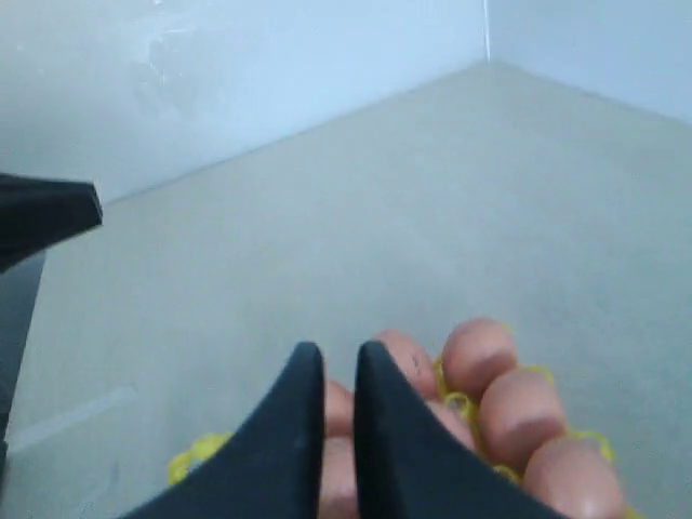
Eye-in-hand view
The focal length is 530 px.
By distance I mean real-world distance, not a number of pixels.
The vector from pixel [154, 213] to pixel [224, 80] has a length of 0.20 meters.
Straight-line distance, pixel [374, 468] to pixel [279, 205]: 0.59 meters.
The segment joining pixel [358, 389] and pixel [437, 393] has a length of 0.23 meters.
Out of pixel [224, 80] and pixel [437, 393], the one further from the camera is pixel [224, 80].
